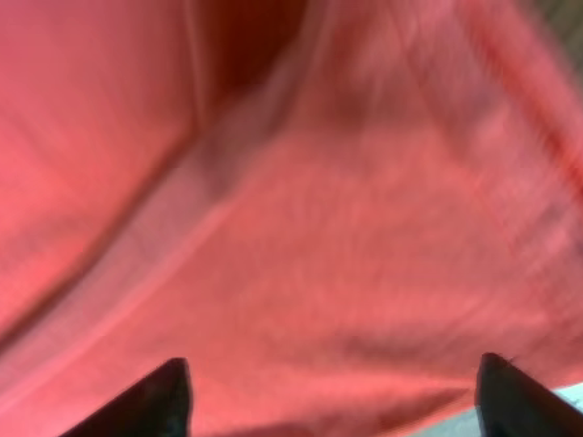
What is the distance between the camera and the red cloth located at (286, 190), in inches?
6.4in
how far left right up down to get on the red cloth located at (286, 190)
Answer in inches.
left: 0.7in; up: 0.8in
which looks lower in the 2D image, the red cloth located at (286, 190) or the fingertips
the fingertips
